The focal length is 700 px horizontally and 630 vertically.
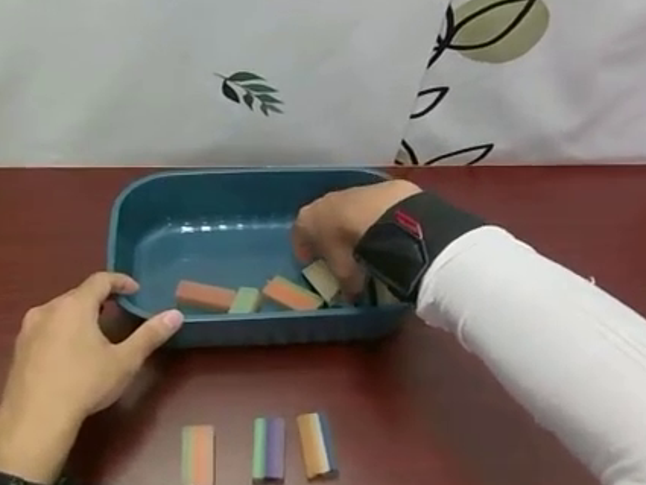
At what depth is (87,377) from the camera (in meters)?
0.398

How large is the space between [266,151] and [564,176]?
30.4cm

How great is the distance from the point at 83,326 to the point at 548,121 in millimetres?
467

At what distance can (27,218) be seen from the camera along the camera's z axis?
2.229 feet

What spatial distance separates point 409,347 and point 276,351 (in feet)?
0.352

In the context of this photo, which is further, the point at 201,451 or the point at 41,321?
the point at 201,451

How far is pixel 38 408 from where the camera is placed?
38.3 centimetres

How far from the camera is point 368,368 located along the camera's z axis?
0.552 metres

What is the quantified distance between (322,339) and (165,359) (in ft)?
0.392

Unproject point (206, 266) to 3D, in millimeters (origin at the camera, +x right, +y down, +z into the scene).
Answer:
(-97, 22, 580)

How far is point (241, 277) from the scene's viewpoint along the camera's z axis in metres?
0.576

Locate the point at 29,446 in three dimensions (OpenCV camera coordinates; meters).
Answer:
(-0.157, 0.122, 0.373)

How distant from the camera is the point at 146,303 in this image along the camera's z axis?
542 millimetres

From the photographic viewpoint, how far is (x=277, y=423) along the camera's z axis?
0.491 metres

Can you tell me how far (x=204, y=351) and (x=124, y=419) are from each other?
81 millimetres

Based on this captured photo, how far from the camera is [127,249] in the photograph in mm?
571

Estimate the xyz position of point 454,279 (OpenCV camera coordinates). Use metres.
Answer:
(0.071, 0.022, 0.385)

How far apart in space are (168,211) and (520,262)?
0.319 metres

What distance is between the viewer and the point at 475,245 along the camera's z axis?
38.6 centimetres
